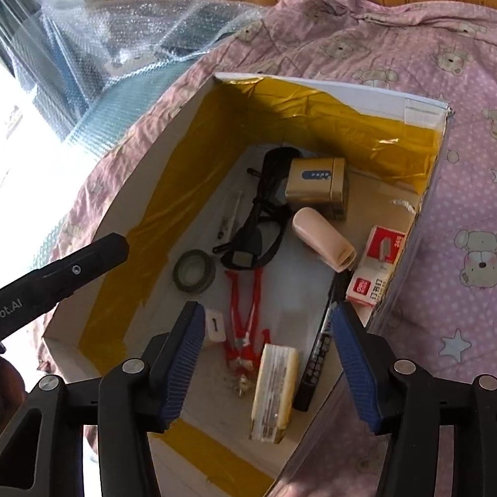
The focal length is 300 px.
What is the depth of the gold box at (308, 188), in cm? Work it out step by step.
Actual size: about 5.5 cm
Endpoints: (286, 188), (348, 188)
Size in pixels = 348 - 286 = 62 px
Depth = focal length * actual size / size in pixels = 300 * 5.5 / 62 = 26.6 cm
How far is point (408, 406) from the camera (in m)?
0.060
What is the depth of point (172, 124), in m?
0.259
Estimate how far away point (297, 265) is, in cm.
28.2
